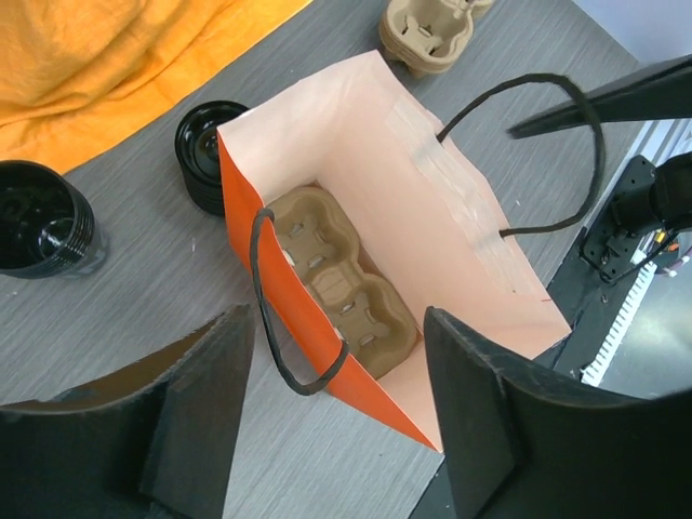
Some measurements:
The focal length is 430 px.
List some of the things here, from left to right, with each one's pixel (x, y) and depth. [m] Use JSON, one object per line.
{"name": "black plastic cup", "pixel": [48, 228], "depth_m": 0.397}
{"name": "orange cloth", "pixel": [78, 79], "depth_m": 0.409}
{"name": "black plastic cup", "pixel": [196, 137], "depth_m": 0.404}
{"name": "brown cardboard cup carrier", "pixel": [429, 36], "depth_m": 0.561}

